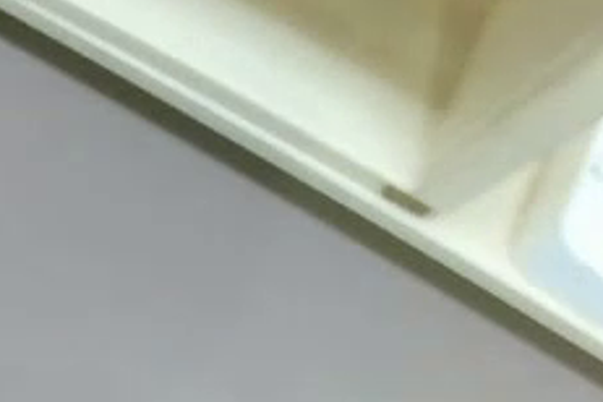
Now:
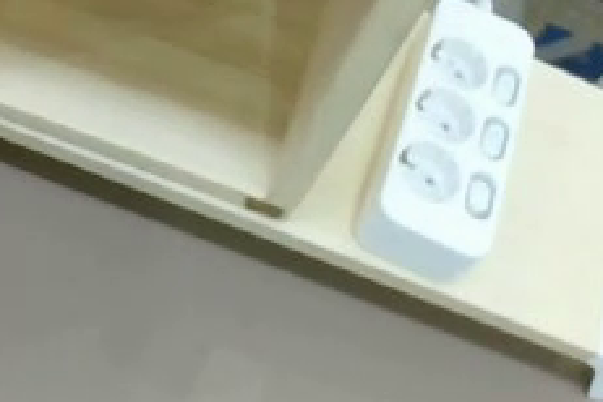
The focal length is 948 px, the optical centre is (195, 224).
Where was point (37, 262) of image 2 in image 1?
[96, 215]
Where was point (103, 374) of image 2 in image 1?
[159, 378]
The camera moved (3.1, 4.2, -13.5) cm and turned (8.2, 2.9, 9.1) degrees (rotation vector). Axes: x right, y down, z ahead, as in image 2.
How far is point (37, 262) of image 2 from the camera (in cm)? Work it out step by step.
Same point in image 1: (96, 215)
Lens distortion: small
Corrected for the turn = (96, 215) rotated by (-8.2, -2.9, -9.1) degrees = (57, 371)
Disparity in y = 371 - 262 = 109 px
Pixels from centre = 371 - 224 = 147 px
Depth = (focal length * move down - pixels from centre * move ahead) / disparity = (948 * 4.2 - 147 * (-13.5)) / 109 = (3981.6 - (-1984.5)) / 109 = 5966.1 / 109 = 54.7 cm
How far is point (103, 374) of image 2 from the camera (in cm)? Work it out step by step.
Same point in image 1: (159, 378)
Lens distortion: small
Corrected for the turn = (159, 378) rotated by (-8.2, -2.9, -9.1) degrees = (146, 529)
Disparity in y = 529 - 374 = 155 px
Pixels from centre = 529 - 224 = 305 px
Depth = (focal length * move down - pixels from centre * move ahead) / disparity = (948 * 4.2 - 305 * (-13.5)) / 155 = (3981.6 - (-4117.5)) / 155 = 8099.1 / 155 = 52.3 cm
